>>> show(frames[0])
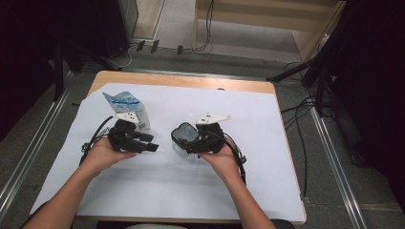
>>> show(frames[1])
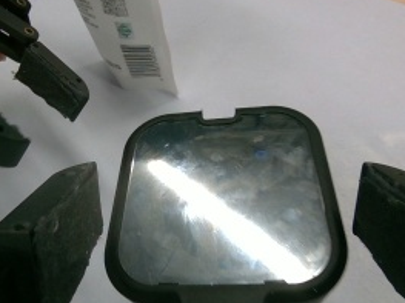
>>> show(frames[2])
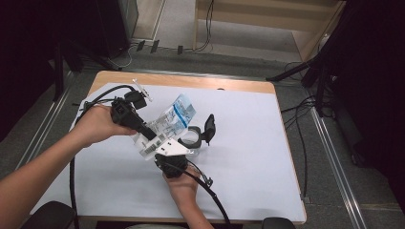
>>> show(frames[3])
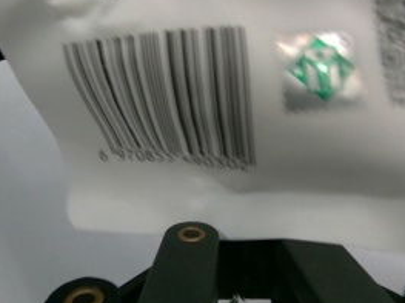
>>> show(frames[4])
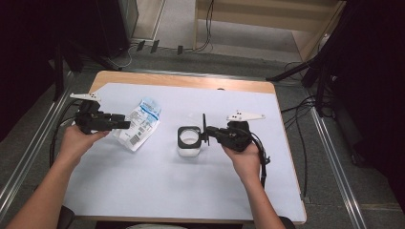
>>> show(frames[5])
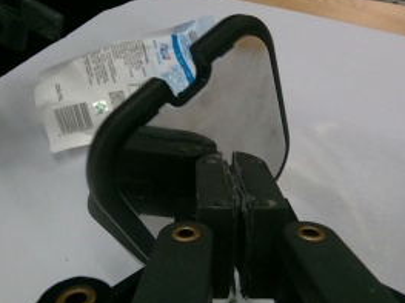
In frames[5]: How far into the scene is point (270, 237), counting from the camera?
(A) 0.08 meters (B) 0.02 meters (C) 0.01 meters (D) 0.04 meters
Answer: (A) 0.08 meters
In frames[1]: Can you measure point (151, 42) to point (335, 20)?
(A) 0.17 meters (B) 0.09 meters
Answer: (A) 0.17 meters
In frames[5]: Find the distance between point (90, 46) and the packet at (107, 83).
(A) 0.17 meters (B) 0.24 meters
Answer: (A) 0.17 meters
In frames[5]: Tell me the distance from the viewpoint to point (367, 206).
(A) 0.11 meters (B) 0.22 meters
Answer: (B) 0.22 meters
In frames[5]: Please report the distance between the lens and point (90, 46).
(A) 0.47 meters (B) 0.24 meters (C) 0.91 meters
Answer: (A) 0.47 meters
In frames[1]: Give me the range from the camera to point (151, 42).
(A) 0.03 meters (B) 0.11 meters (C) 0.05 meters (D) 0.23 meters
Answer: (D) 0.23 meters
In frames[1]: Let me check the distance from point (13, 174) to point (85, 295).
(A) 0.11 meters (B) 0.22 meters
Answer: (A) 0.11 meters
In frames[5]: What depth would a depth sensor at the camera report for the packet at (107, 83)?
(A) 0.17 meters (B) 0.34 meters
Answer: (B) 0.34 meters
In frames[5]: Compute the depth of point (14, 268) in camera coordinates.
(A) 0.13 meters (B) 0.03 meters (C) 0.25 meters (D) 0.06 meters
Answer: (C) 0.25 meters
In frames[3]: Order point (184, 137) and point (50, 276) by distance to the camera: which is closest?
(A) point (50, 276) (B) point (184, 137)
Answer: (B) point (184, 137)
